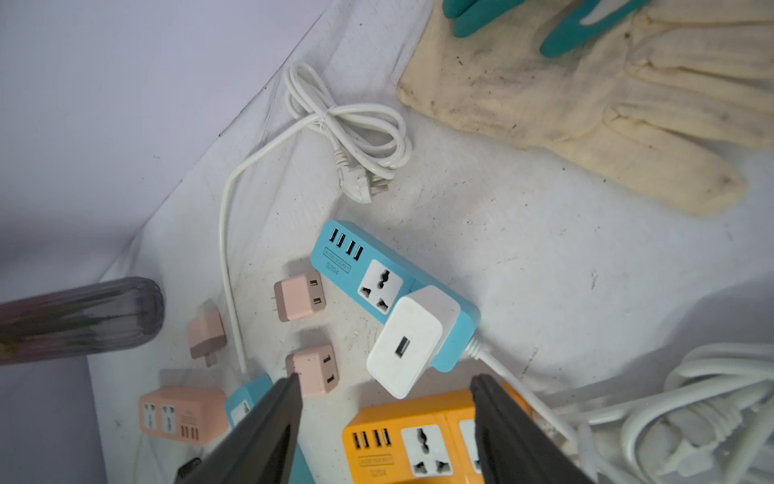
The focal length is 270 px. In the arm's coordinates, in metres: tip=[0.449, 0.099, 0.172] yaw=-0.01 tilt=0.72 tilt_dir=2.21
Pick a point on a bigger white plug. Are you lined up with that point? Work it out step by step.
Bigger white plug: pixel (425, 313)
Spot straight below the gripper: (440, 341)
Offset right in the image ≈ -0.008 m
Offset up in the image ≈ 0.014 m
Image right, in the arm's axes = (cos(yaw), sin(yaw)) = (cos(-0.01), sin(-0.01)) = (1.000, -0.010)
Image up, in the arm's axes = (-sin(yaw), cos(yaw)) = (0.010, 1.000)
Move = offset right · image right + offset up · image up = -0.008 · (1.000, -0.010) + 0.014 · (0.010, 1.000) = (-0.008, 0.014) m
New position = tip + move = (0.449, 0.099) + (-0.008, 0.014) = (0.441, 0.113) m
Length of the move = √((-0.008)² + 0.014²) = 0.016 m
Lined up (within 0.02 m)? 0.016 < 0.02, so yes
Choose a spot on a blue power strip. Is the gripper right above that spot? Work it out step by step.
Blue power strip: pixel (353, 259)
Spot straight below the gripper: (440, 341)
Offset right in the image ≈ -0.094 m
Offset up in the image ≈ 0.044 m
Image right, in the arm's axes = (cos(yaw), sin(yaw)) = (cos(-0.01), sin(-0.01)) = (1.000, -0.010)
Image up, in the arm's axes = (-sin(yaw), cos(yaw)) = (0.010, 1.000)
Move = offset right · image right + offset up · image up = -0.094 · (1.000, -0.010) + 0.044 · (0.010, 1.000) = (-0.094, 0.045) m
New position = tip + move = (0.449, 0.099) + (-0.094, 0.045) = (0.355, 0.144) m
Length of the move = √((-0.094)² + 0.045²) = 0.104 m
Lined up (within 0.02 m)? 0.104 ≥ 0.02, so no
